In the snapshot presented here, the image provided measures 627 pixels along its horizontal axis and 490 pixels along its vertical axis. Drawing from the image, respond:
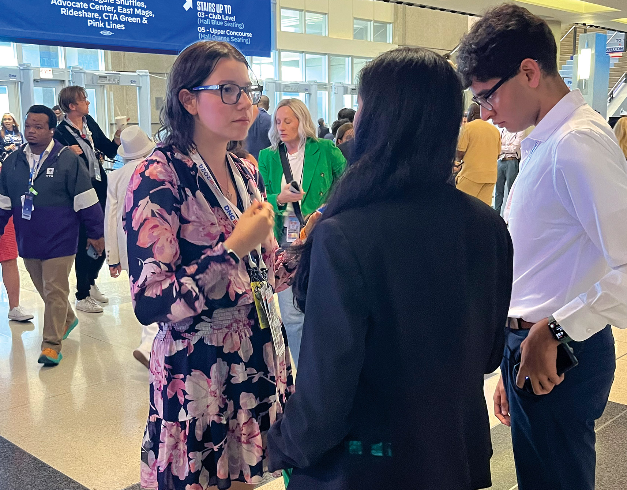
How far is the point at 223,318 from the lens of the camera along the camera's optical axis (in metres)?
1.68

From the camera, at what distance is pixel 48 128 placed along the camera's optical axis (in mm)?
4885

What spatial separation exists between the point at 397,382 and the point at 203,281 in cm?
60

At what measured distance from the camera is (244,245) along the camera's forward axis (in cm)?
158

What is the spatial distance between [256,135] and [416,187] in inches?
230

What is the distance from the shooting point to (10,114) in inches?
413

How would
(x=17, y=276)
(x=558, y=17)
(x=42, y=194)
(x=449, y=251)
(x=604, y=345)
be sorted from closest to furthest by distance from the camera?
(x=449, y=251)
(x=604, y=345)
(x=42, y=194)
(x=17, y=276)
(x=558, y=17)

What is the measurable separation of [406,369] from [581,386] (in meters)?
0.70

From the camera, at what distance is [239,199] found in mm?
1851

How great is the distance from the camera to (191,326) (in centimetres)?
165

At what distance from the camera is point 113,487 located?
9.51 ft

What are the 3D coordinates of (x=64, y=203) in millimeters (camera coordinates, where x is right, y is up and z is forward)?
(-1772, 296, 4782)

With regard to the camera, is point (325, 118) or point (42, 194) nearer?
point (42, 194)

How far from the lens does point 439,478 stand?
45.8 inches

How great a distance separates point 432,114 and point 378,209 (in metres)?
0.20

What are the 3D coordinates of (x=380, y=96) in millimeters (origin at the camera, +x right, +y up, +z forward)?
(115, 257, 1155)

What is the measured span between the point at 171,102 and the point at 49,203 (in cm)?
332

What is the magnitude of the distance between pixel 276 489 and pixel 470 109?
489 cm

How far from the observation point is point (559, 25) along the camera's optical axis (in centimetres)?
1116

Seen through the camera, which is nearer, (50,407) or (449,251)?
(449,251)

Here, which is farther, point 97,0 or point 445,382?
point 97,0

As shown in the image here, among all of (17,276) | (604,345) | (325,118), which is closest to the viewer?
(604,345)

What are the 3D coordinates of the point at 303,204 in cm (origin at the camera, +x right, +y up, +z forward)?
(-7, 26, 427)
